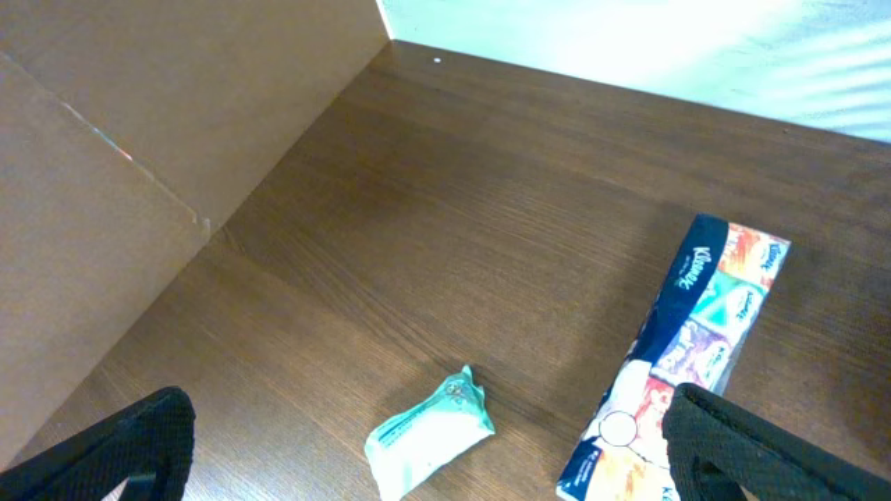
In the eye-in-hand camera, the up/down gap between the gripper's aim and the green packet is two hundred twenty-six millimetres down.
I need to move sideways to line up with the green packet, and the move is fifteen millimetres left.
